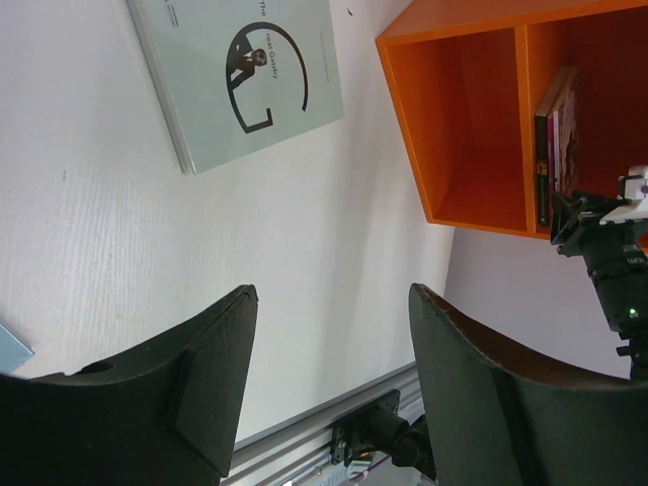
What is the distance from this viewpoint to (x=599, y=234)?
0.445 m

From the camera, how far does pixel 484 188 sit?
0.734 metres

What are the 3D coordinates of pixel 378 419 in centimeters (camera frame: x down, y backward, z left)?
(29.0, -64.8, -8.1)

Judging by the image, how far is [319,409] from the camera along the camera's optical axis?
0.573m

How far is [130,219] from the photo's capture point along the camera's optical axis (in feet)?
1.031

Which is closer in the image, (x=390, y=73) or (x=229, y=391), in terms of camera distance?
(x=229, y=391)

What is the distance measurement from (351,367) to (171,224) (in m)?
0.389

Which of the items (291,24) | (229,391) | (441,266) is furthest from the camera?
(441,266)

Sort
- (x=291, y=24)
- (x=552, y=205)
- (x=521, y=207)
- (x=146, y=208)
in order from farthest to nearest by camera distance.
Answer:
(x=521, y=207)
(x=552, y=205)
(x=291, y=24)
(x=146, y=208)

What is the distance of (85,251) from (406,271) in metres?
0.529

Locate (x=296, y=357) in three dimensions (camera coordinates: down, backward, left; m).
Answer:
(0.147, -0.509, 0.043)

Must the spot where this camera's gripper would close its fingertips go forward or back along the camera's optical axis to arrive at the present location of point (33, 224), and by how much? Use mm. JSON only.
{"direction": "forward", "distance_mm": 115}

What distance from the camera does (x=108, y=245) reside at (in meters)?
0.305

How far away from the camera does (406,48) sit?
567 millimetres

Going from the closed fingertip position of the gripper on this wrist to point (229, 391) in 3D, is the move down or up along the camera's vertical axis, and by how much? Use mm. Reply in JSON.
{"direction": "down", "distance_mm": 23}

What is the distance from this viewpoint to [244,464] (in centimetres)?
46.6

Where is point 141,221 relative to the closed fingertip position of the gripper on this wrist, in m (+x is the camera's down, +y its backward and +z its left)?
(-0.037, -0.172, 0.154)

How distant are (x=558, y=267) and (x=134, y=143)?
768mm

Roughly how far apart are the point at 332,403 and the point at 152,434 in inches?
22.52

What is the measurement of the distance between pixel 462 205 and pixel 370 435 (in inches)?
17.03

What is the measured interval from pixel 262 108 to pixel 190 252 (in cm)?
15.2

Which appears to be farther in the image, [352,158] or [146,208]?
[352,158]

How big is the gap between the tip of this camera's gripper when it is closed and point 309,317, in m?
0.376

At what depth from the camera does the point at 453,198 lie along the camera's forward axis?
2.451 ft

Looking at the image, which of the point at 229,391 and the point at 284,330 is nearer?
the point at 229,391

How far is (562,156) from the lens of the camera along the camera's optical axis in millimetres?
558

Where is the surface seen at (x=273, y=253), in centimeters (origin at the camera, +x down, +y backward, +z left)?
(1.1, -44.6, 6.2)
